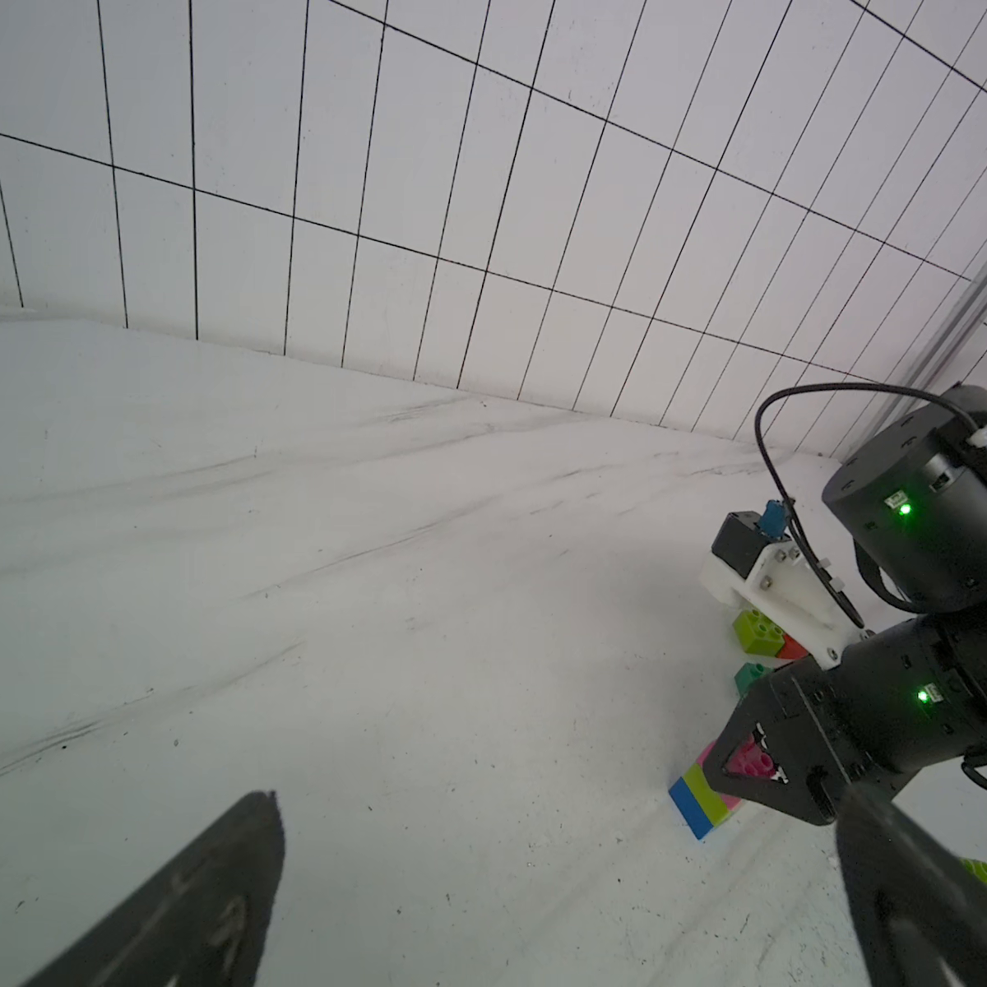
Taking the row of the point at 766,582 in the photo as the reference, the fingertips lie below it.
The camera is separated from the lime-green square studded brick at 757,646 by 47.6 centimeters.
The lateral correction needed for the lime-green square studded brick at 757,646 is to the right.
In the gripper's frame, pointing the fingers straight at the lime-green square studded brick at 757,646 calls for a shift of 18.1 centimeters right and 23.4 centimeters down.
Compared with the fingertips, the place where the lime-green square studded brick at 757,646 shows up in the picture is higher.
